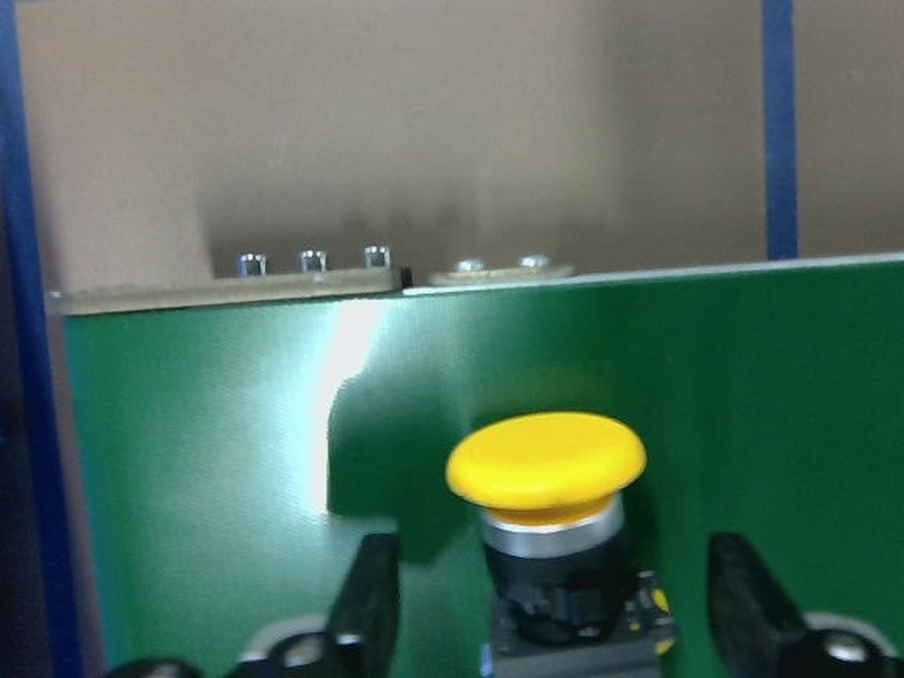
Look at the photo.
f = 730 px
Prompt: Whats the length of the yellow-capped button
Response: I'd guess 4.3cm.

